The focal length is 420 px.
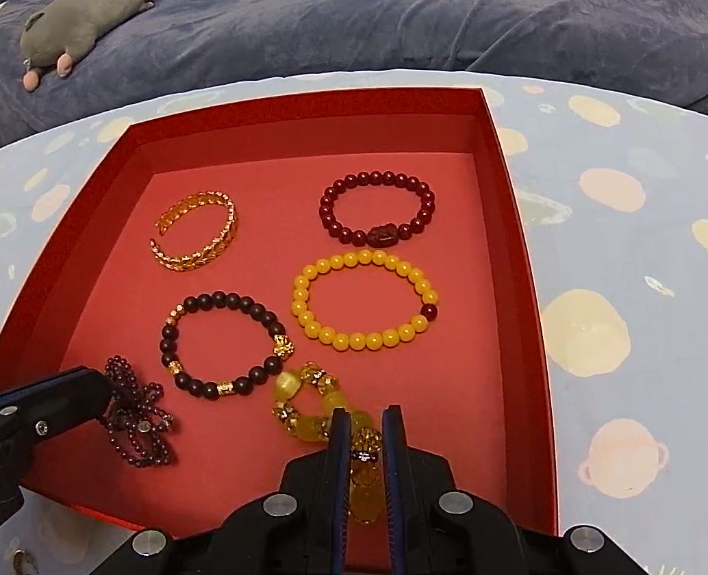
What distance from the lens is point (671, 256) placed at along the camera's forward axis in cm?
19.8

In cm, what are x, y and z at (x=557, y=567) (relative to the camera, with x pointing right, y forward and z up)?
(3.6, 5.8, -5.0)

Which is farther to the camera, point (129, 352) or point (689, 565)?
point (129, 352)

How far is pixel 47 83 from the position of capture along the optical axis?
2.541 feet

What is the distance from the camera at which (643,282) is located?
191mm

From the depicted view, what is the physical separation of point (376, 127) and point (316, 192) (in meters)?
0.056

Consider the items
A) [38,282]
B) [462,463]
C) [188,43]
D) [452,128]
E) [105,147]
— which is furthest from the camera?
[188,43]

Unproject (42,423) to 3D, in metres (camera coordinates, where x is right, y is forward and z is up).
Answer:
(-0.105, 0.109, -0.043)

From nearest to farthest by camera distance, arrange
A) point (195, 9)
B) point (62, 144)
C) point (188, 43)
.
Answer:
1. point (62, 144)
2. point (188, 43)
3. point (195, 9)

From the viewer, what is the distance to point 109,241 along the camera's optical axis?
247mm

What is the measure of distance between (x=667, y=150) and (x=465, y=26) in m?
0.523

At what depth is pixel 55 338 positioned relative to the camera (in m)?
0.200

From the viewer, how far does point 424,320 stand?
0.611ft

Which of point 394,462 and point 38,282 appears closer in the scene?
point 394,462

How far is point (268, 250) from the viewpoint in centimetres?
23.1

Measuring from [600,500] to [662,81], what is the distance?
840mm

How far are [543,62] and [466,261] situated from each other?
0.660 meters

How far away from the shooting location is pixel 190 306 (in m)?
0.209

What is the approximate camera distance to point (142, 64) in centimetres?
74.0

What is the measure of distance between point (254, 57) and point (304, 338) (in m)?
0.718

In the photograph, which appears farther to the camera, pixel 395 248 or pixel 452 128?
pixel 452 128

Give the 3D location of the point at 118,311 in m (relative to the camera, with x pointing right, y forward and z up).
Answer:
(-0.137, 0.220, -0.012)

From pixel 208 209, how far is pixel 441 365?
177 mm
